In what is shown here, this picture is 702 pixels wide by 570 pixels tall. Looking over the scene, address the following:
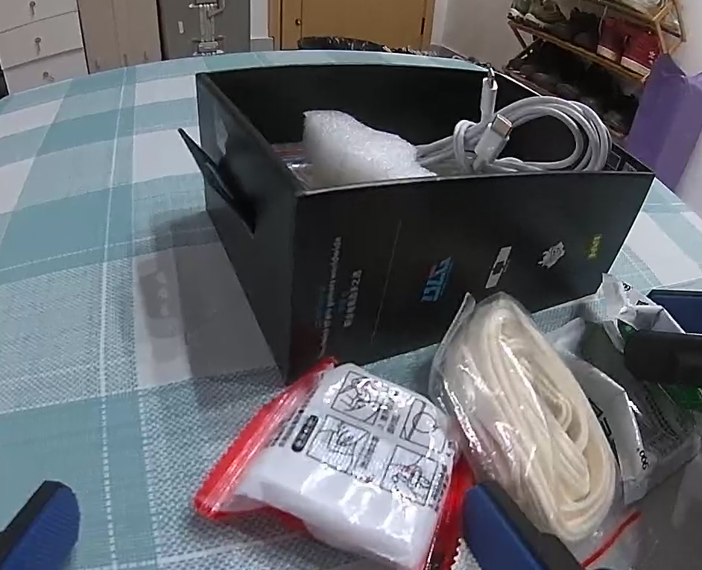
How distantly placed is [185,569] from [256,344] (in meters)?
0.084

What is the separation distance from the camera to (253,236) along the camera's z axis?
0.148 meters

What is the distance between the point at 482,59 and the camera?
2.137m

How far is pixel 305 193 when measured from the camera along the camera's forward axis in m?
0.105

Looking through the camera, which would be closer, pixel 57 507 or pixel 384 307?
pixel 57 507

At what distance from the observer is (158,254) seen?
0.640ft

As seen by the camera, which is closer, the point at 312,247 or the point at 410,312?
the point at 312,247

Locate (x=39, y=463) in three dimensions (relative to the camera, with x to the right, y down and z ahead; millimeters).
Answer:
(-99, 55, 113)

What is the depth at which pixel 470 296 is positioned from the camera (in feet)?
0.527

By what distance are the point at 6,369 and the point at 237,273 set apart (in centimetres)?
10.3

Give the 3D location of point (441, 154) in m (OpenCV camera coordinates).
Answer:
(0.043, -0.060, 0.202)

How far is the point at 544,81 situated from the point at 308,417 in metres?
1.783

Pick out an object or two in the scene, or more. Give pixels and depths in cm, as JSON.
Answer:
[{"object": "red-edged zip bag", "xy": [349, 460], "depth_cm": 10.9}]

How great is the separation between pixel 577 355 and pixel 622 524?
73 millimetres

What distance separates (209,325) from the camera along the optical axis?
16.7cm

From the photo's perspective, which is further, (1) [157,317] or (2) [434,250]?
(1) [157,317]

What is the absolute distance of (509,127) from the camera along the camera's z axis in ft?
0.572

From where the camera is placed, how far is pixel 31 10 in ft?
3.839
